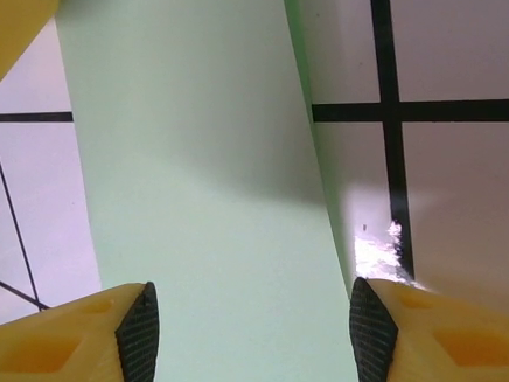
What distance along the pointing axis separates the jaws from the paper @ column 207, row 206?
about 42mm
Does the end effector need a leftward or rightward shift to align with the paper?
left
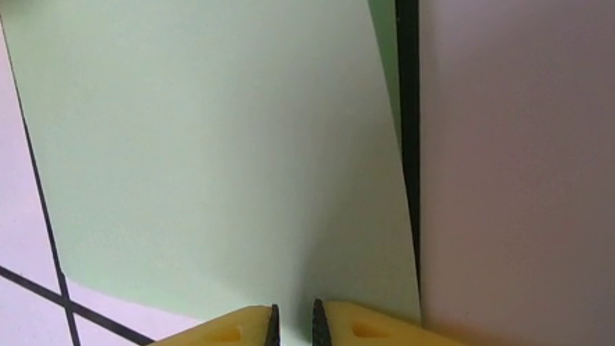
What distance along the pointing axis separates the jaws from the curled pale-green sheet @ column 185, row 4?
about 25mm
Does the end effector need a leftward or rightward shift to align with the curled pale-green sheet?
left
